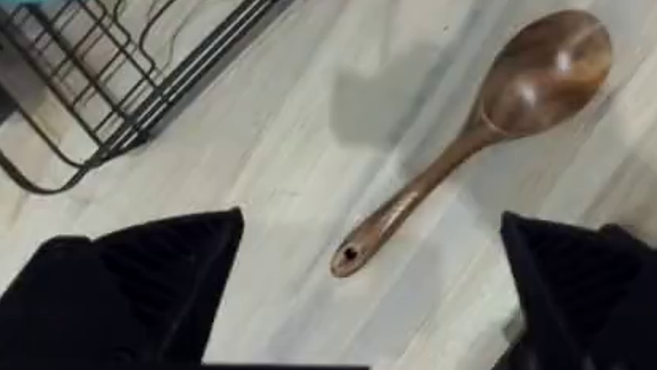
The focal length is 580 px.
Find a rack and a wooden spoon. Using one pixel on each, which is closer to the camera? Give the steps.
Rack: pixel (121, 48), depth ~ 44.7 cm
Wooden spoon: pixel (550, 66), depth ~ 38.4 cm
Depths: 38.4 < 44.7
Closer to the camera: wooden spoon
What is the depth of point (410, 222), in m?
0.443
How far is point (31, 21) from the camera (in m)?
0.461
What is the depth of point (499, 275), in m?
0.438
